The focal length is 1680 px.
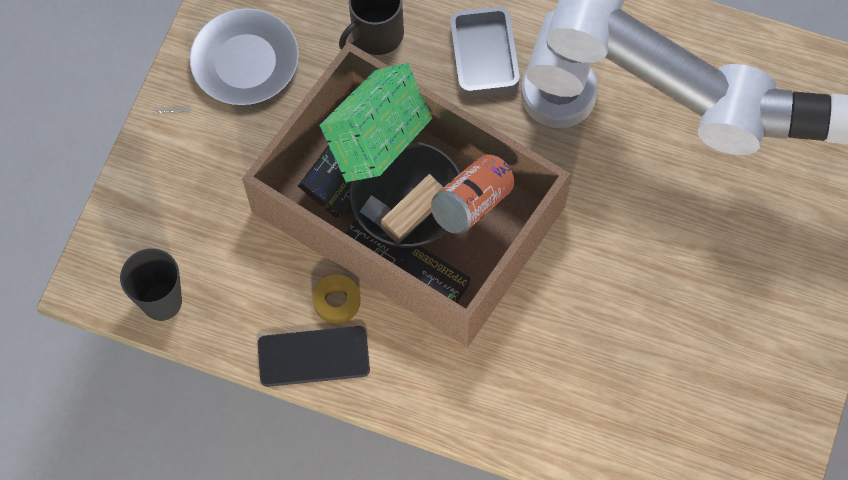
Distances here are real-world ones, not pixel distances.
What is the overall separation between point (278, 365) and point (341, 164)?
30.0cm

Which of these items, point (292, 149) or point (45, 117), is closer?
point (292, 149)

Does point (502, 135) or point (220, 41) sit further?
point (220, 41)

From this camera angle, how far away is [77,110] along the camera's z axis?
3.261m

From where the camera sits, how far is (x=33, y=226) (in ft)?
10.404

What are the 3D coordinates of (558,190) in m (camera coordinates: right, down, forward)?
(0.188, -0.069, 2.347)

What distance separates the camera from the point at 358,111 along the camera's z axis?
2.288 m

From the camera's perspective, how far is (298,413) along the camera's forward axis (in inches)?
119.10

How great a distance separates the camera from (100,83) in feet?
10.767

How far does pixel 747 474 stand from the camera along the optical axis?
2.314 metres

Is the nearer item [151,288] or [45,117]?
[151,288]

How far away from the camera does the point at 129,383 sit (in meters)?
3.052

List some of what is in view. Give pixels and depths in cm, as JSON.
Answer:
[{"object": "block", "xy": [375, 210], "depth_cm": 237.1}]

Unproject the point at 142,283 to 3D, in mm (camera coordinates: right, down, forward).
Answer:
(-401, 62, 2401)

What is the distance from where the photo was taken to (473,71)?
2.551m

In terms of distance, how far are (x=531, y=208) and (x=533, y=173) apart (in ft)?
0.254

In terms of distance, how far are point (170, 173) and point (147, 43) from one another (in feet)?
2.885

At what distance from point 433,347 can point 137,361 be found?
866mm
